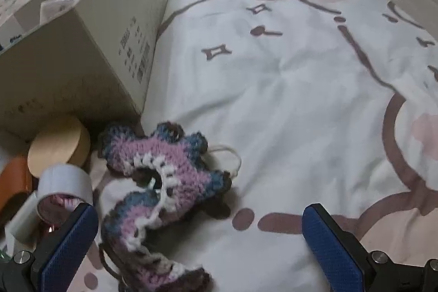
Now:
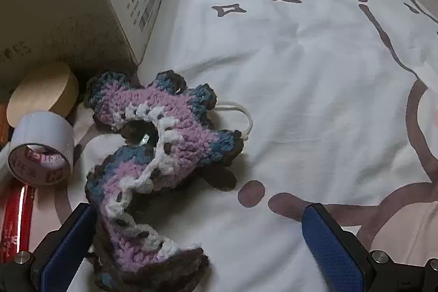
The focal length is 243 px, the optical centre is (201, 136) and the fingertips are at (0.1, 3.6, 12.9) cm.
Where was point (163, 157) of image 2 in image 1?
[166, 199]
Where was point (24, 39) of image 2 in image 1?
[36, 96]
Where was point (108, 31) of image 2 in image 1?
[111, 88]
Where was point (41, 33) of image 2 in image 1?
[50, 91]
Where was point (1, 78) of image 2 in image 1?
[16, 128]
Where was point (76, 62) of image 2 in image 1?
[85, 114]
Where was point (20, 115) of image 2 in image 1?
[43, 168]
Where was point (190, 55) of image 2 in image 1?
[185, 102]
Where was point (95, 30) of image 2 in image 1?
[99, 87]
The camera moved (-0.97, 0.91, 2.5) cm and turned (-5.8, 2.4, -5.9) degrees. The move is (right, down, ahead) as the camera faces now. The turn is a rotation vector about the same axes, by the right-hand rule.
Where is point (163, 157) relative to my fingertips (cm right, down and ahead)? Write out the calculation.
Match in image 1: (166, 199)
Lens distortion: small
Without the rotation = (166, 199) rotated by (5.8, -2.4, 5.9) degrees = (151, 169)
Parallax in x = 151 - 163 = -12 px
Pixels from centre = 151 - 201 = -50 px
Depth = (focal length * move right - pixels from centre * move ahead) / parallax = (243 * (-0.97) - (-50) * 2.5) / (-12) = (-235.71 - (-125)) / (-12) = -110.71 / (-12) = 9.2 cm
Right of the camera = (x - centre x) * depth / focal length = (163 - 201) * 9.2 / 243 = -1.4 cm
Down from the camera = (y - centre y) * depth / focal length = (157 - 136) * 9.2 / 243 = 0.8 cm
Offset = (right, down, depth) - fingertips = (-1.4, 0.8, 9.2) - (0.1, 3.6, 12.9) = (-1.5, -2.8, -3.7) cm
Is that point where the fingertips would close? no
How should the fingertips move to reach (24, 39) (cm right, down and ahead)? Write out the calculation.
Match in image 1: (36, 96)
Lens distortion: too large to triangulate
Estimated depth ~ 14.6 cm
Right of the camera ~ -14.3 cm
Down from the camera ~ -7.8 cm
Offset = (right, down, depth) - fingertips = (-14.3, -7.8, 14.6) - (0.1, 3.6, 12.9) = (-14.4, -11.4, 1.7) cm
Is that point where the fingertips would close? no
